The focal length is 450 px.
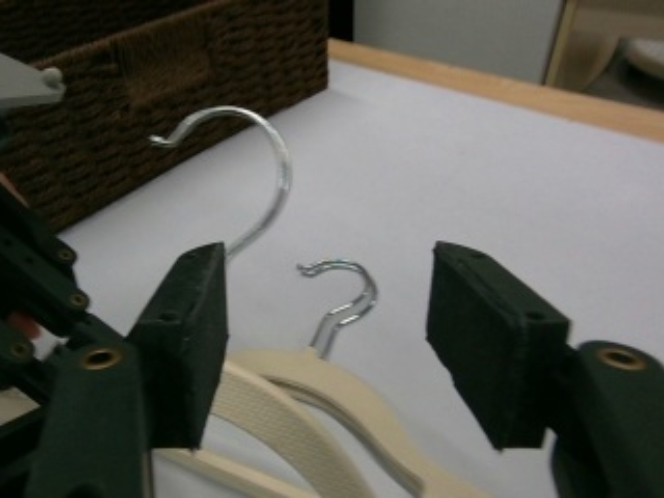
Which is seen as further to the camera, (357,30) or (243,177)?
(357,30)

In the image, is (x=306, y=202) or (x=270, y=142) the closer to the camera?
(x=306, y=202)

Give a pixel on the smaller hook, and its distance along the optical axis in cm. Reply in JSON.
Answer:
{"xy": [370, 291], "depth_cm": 28.7}

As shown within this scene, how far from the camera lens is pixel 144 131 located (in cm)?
35.7

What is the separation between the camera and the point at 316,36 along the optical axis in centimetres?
45.3

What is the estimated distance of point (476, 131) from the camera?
415mm

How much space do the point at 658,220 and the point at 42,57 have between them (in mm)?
616

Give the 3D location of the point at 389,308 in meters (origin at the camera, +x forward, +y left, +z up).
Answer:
(0.278, -0.034, -0.036)

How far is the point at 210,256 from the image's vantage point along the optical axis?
0.10 meters

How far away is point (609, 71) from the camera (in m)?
1.76

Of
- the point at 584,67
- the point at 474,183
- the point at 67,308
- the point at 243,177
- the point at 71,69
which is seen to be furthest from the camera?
the point at 584,67

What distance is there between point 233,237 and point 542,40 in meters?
1.35

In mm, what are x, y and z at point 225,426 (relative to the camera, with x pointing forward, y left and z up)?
(227, 55, -91)

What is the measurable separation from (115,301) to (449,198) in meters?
0.25

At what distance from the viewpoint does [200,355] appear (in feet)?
0.25

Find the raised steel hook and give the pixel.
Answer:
(287, 173)

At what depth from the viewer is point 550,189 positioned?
349 millimetres

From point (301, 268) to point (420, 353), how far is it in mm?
96

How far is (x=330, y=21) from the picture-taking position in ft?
4.70
